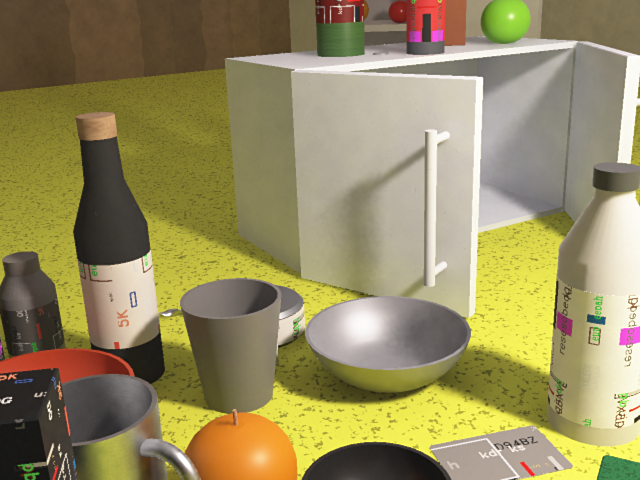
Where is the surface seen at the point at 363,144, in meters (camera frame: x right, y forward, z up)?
(0.044, 0.744, 0.097)

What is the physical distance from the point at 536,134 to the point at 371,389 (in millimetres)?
616

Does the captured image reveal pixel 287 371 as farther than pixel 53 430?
Yes

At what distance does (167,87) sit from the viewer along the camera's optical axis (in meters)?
2.61

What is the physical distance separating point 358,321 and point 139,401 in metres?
0.27

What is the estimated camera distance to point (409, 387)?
582 millimetres

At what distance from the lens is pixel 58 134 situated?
1804 millimetres

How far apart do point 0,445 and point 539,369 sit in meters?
0.48

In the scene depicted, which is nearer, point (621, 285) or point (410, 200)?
point (621, 285)

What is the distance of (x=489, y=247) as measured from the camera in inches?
36.54

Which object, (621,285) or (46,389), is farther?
(621,285)

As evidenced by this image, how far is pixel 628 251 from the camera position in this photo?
0.48 meters

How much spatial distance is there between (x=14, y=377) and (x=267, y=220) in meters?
0.63

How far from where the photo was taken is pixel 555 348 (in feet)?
1.76

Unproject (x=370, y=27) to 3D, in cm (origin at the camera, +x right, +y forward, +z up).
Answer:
(14.1, 204.4, 59.2)

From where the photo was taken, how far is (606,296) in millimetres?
492

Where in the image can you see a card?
(501,456)

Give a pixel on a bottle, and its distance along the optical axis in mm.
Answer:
[29,306], 647 mm

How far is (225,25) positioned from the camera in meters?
3.10
